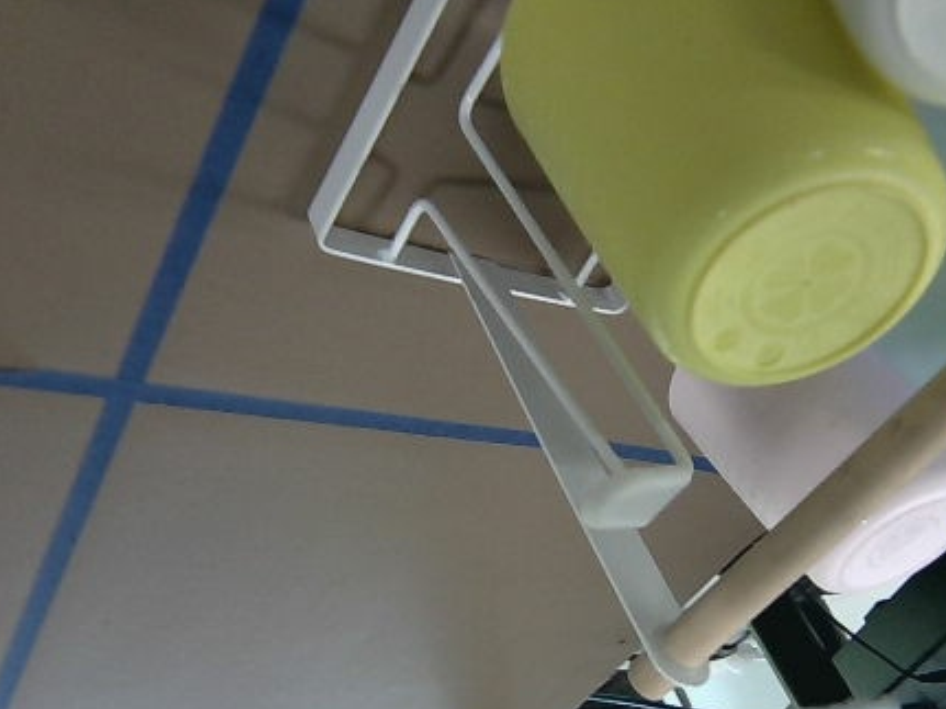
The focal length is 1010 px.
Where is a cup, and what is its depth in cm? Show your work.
Location: (756, 187)
Opposite edges: (582, 229), (856, 50)
Span in the image = sqrt((856 - 582)**2 + (229 - 50)**2) = 327 px
Physical span ~ 5.8 cm
Depth = focal length * physical span / span in the image = 1010 * 5.8 / 327 = 17.9 cm
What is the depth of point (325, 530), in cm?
46.7
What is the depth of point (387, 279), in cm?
36.0
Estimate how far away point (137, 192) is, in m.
0.299
